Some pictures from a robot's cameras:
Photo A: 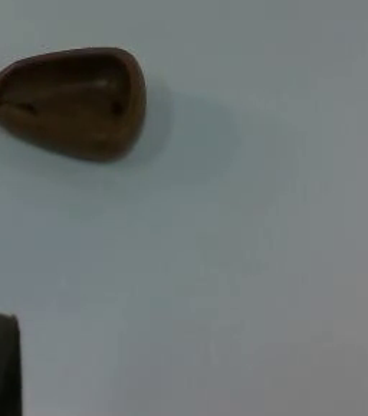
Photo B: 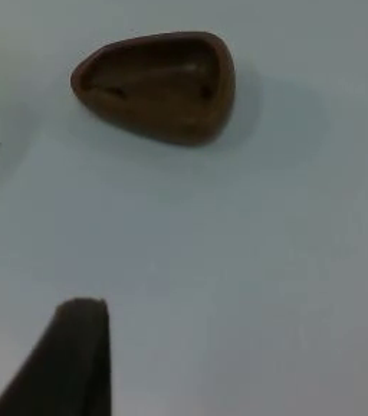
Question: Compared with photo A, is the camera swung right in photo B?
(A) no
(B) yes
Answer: (A) no

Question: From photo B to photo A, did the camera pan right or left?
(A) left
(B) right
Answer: (B) right

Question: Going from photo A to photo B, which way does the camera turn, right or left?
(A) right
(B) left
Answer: (B) left

